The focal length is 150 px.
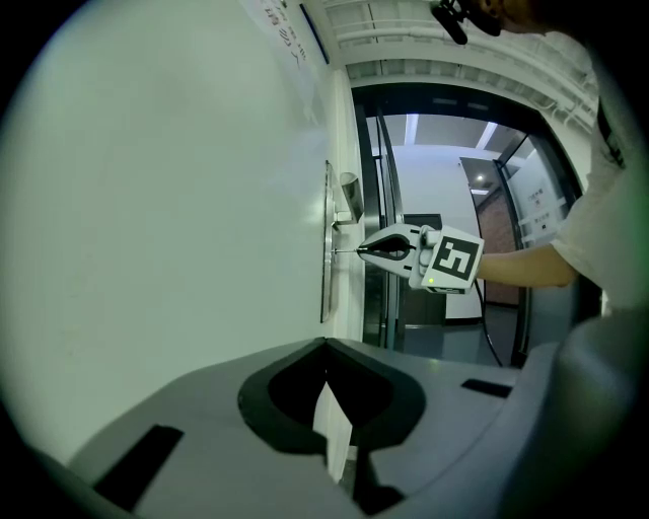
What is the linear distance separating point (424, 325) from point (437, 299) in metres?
0.59

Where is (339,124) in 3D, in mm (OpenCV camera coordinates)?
(53, -454, 409)

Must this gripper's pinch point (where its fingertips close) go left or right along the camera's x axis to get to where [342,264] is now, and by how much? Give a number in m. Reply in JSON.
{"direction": "right", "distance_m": 0.035}

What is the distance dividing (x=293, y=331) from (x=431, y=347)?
9.452 feet

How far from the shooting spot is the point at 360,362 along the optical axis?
70 mm

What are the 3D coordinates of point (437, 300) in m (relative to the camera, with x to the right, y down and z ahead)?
(2.277, 0.808, 2.588)

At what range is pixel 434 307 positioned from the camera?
2.58 metres

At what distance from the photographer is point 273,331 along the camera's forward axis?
0.461 feet

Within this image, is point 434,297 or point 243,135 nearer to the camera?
point 243,135

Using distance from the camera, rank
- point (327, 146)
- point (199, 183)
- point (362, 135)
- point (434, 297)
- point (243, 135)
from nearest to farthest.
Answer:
point (199, 183) → point (243, 135) → point (327, 146) → point (362, 135) → point (434, 297)

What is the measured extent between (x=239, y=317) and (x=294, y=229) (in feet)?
0.39

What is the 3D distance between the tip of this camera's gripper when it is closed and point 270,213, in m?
0.12

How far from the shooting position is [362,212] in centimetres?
26.9

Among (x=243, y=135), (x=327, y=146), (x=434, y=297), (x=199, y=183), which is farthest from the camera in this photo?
(x=434, y=297)

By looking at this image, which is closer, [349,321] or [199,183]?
[199,183]

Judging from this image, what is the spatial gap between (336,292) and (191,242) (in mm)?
285

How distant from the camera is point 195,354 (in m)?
0.07

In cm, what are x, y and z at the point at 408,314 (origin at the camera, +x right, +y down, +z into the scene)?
(168.8, 109.0, 272.6)

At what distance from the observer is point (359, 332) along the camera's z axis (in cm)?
37.8

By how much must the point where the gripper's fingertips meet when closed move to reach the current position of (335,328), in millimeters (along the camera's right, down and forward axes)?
(18, 101, 215)

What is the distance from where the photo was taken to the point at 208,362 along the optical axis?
7.3 cm

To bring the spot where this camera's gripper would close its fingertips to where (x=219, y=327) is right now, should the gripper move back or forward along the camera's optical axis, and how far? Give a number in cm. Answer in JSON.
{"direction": "back", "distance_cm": 2.4}

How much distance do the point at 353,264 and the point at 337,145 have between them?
350 millimetres

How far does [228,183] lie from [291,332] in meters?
0.17

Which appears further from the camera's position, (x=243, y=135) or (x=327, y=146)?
(x=327, y=146)

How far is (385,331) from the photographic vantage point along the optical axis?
0.67 m

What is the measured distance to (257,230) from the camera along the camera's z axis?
124mm
